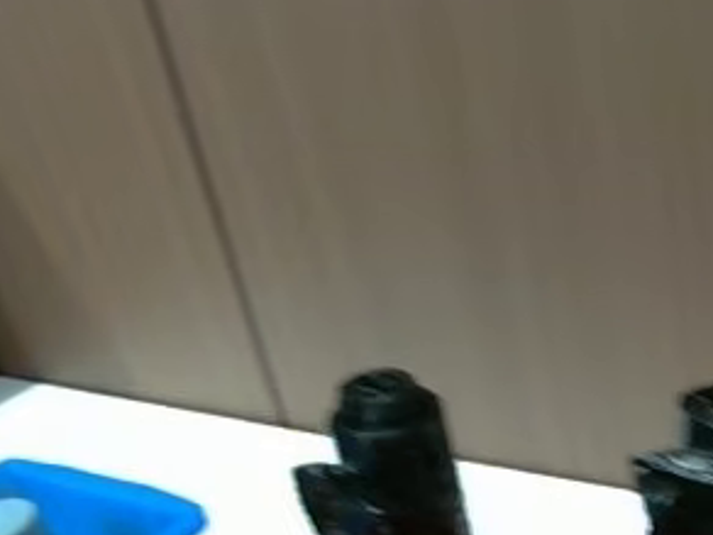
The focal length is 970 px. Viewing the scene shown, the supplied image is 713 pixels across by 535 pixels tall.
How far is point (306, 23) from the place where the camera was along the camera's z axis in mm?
538

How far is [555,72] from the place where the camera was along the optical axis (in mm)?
449

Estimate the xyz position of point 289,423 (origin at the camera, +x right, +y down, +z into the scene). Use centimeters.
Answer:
(-4.7, 11.1, 68.5)

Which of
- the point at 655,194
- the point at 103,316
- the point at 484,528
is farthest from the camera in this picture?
the point at 103,316

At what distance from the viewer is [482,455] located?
0.575 metres

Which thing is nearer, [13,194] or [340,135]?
[340,135]

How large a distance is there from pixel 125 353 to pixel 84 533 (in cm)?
28.0

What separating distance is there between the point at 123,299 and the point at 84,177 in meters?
0.095

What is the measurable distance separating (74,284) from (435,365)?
35.1 centimetres

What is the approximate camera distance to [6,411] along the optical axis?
85.1cm

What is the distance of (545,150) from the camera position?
0.467 metres

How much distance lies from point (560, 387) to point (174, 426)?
0.336m

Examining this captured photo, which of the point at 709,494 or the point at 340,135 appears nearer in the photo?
the point at 709,494

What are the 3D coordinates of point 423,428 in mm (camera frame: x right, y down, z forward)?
(21, 50, 297)

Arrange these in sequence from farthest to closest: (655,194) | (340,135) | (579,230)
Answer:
(340,135)
(579,230)
(655,194)

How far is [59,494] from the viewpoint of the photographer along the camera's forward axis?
520 millimetres

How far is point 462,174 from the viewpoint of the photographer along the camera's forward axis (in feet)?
1.661

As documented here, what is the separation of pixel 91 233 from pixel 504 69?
0.394 meters

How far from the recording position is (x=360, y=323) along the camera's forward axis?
1.967ft

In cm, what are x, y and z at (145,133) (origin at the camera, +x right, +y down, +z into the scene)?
(-13.5, -8.5, 66.1)

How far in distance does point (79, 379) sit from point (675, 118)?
59.7 centimetres

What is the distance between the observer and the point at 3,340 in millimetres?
912

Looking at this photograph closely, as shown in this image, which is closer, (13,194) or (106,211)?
(106,211)
